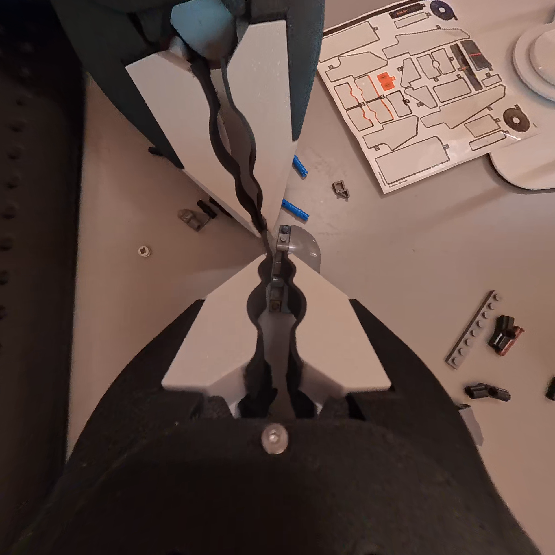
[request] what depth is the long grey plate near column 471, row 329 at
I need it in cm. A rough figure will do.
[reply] I'd estimate 16 cm.
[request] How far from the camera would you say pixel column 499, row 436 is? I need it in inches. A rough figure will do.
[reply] 6 in.
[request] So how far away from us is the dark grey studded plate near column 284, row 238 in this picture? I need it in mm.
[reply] 164 mm, roughly.
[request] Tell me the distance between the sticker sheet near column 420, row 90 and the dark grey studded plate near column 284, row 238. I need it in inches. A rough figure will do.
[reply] They're about 7 in apart.
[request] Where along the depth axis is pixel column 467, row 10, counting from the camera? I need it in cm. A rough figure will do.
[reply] The depth is 22 cm.
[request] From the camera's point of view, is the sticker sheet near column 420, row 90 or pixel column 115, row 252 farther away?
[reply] The sticker sheet near column 420, row 90, I'd say.
